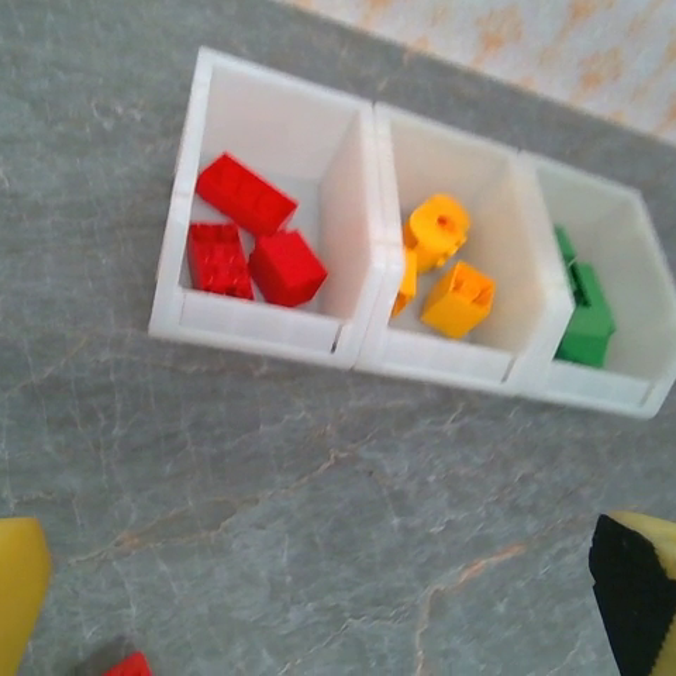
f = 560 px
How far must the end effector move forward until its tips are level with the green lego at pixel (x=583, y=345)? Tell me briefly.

Estimated 293 millimetres.

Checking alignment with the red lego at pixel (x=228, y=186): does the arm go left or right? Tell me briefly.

Should be left.

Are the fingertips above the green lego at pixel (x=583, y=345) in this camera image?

Nope.

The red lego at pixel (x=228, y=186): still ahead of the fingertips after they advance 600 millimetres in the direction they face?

nope

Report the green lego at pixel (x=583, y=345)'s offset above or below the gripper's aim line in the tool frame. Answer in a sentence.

Go 107 millimetres down.

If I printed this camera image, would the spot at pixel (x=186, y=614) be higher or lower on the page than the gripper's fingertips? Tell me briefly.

The spot at pixel (x=186, y=614) is lower in the camera image.

